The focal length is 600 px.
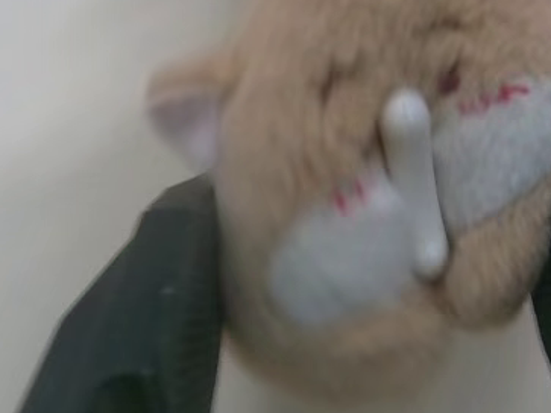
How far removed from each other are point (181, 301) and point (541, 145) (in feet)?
0.17

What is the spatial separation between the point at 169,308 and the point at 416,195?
0.04m

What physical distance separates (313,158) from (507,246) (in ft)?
0.10

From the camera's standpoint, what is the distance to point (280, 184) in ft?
0.25

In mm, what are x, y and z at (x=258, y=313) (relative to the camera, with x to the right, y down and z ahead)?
(-2, 14, 82)

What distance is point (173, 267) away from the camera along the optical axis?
0.07 m

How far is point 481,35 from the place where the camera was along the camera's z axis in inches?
3.15

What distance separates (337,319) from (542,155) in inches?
1.39

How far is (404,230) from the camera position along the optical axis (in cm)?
7.9

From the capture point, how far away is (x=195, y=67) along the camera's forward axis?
0.289ft

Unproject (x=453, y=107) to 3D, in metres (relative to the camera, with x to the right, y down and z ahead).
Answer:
(0.024, -0.013, 0.079)

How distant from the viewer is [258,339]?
85 millimetres

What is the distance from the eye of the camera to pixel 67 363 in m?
0.07

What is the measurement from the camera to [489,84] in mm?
79

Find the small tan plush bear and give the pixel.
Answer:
[386, 135]
